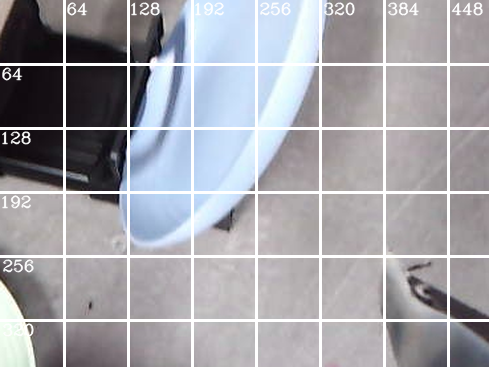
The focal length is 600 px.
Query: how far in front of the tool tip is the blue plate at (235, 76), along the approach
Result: 23.0 centimetres more.
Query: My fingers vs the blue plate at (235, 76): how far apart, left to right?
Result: I'd say 2.9 centimetres to the right.
